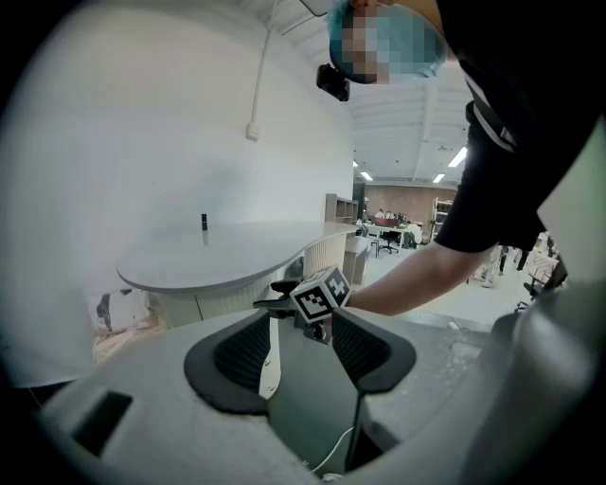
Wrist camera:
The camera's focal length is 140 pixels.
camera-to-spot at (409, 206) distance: 448.4 cm
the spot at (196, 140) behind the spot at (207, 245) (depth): 16.7 cm
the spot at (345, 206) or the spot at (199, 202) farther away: the spot at (345, 206)
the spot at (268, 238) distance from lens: 46.6 cm
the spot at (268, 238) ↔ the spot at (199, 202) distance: 46.6 cm
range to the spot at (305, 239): 47.1 cm
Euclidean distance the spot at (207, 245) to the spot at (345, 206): 170.3 cm
